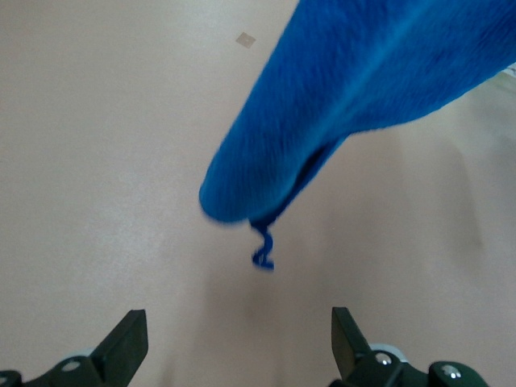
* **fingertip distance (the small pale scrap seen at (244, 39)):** 17.4 inches
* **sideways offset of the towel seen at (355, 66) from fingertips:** right 1.7 inches
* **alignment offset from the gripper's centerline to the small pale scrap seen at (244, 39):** left 0.6 inches, up 10.9 inches
